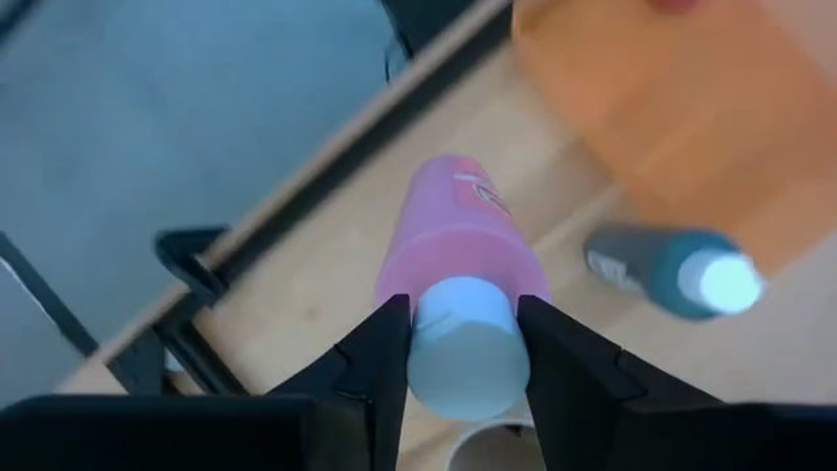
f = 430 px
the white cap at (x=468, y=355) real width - 2.5 centimetres
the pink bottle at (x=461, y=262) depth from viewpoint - 11.4 centimetres
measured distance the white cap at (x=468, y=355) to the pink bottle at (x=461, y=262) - 3.1 centimetres
